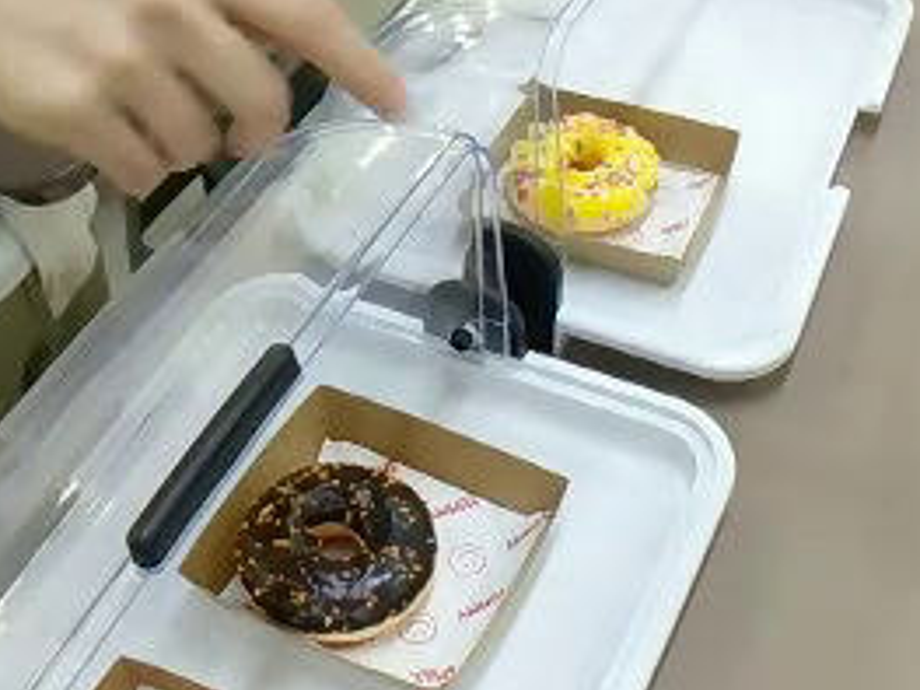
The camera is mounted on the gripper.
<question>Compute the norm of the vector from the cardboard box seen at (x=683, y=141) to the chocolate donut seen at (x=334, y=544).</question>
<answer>Looks like 371mm.</answer>
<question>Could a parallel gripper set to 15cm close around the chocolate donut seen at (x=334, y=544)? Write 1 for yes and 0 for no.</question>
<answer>1</answer>
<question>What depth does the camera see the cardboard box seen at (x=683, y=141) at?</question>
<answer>Roughly 796mm from the viewpoint.</answer>
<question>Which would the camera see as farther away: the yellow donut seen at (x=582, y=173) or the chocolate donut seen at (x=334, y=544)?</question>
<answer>I think the yellow donut.</answer>
